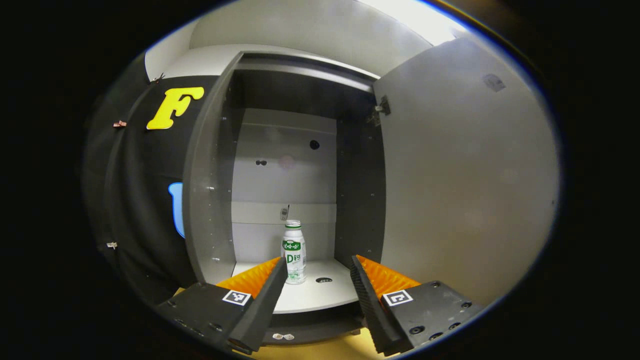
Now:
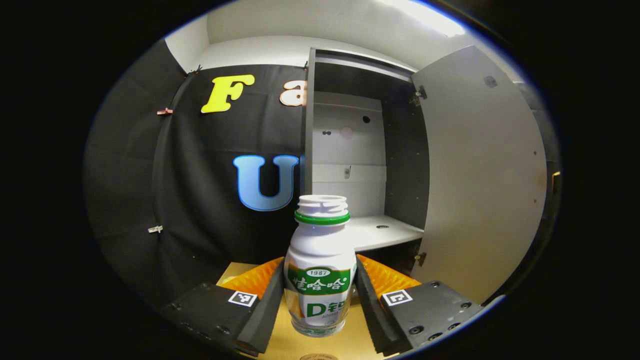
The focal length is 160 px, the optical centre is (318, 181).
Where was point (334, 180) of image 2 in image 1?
[266, 222]
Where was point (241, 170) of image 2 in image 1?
[176, 198]
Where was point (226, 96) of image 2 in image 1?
[172, 111]
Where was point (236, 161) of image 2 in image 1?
[171, 188]
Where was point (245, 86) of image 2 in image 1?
[192, 100]
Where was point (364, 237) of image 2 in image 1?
[292, 301]
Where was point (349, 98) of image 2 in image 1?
[296, 116]
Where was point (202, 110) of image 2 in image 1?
[147, 126]
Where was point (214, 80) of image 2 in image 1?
[167, 92]
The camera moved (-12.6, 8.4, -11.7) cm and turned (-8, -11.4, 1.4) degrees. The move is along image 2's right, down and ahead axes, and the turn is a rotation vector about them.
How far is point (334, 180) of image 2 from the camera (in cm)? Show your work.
Same point in image 1: (266, 222)
Lens distortion: too large to triangulate
Depth: about 62.7 cm
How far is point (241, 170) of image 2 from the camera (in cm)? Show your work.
Same point in image 1: (176, 198)
Lens distortion: too large to triangulate
Depth: about 71.9 cm
